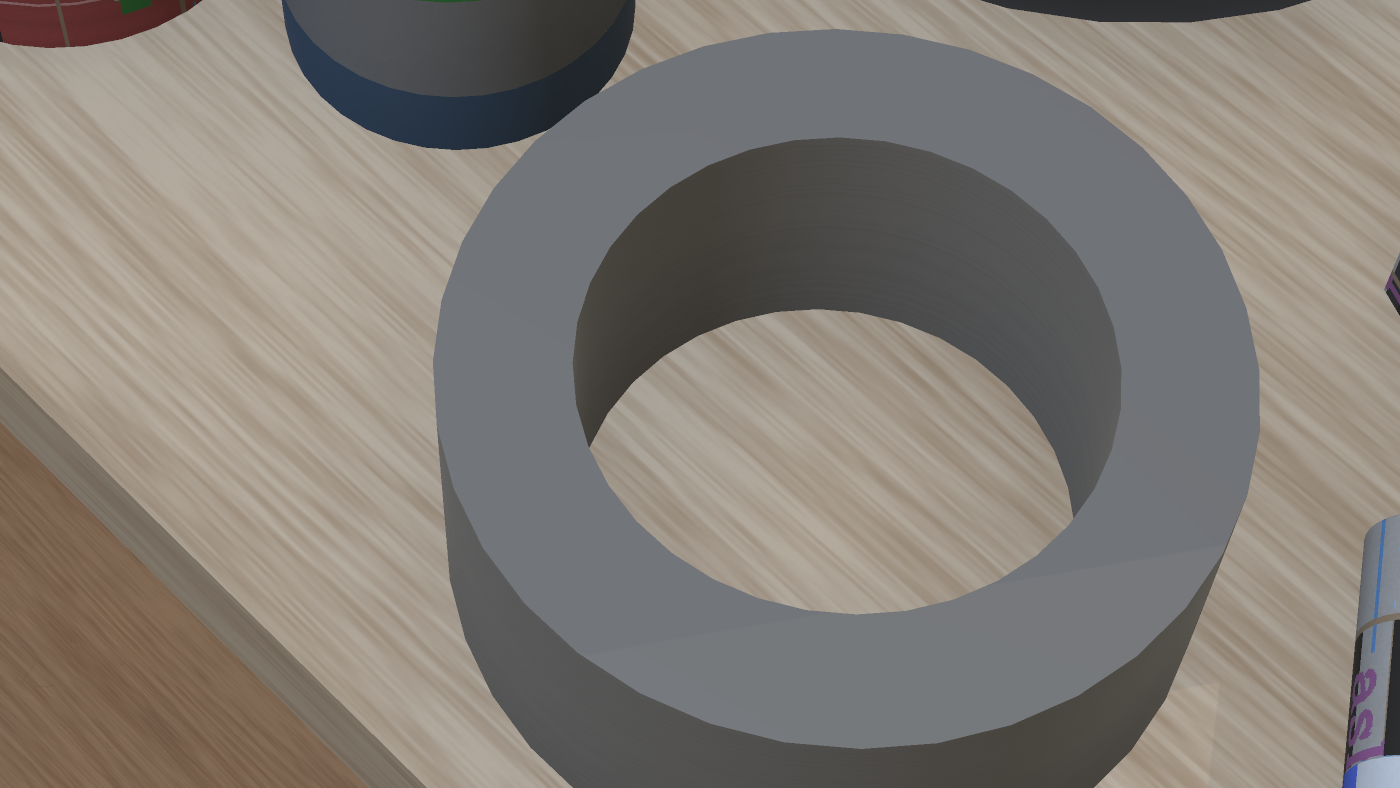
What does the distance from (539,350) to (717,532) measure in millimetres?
55

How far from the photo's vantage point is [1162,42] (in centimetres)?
52.4

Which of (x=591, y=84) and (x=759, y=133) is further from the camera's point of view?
(x=591, y=84)

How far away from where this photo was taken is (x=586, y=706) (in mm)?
426

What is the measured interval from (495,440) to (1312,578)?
0.13 meters

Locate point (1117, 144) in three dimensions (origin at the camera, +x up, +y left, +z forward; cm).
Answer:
(3.6, -6.0, 45.5)

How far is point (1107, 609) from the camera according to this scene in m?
0.42

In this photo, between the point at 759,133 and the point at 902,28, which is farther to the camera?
the point at 902,28

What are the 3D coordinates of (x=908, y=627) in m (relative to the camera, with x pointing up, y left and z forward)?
(-0.031, -0.028, 0.416)

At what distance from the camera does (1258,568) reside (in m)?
0.48

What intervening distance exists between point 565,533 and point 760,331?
0.271 feet

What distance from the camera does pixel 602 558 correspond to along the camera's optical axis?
0.42 m

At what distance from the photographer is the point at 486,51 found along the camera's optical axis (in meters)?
0.49

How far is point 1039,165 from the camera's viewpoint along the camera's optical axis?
453 mm

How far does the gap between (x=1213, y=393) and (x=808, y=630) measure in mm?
68

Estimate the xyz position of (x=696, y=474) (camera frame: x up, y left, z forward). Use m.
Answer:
(-0.012, 0.001, 0.481)

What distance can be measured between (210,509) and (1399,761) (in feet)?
0.58

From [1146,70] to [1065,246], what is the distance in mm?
83

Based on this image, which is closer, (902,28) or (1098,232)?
(1098,232)

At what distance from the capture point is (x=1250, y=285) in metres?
0.50

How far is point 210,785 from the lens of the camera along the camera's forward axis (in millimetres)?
1268
